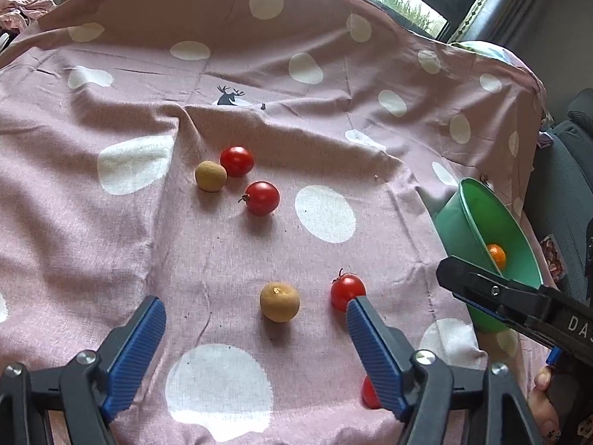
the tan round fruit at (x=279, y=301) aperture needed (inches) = 1
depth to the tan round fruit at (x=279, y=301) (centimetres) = 18
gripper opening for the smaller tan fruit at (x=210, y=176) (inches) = 1
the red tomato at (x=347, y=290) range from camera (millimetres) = 198
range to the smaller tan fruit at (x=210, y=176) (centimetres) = 23
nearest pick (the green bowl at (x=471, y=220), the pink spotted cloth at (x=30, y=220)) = pink spotted cloth
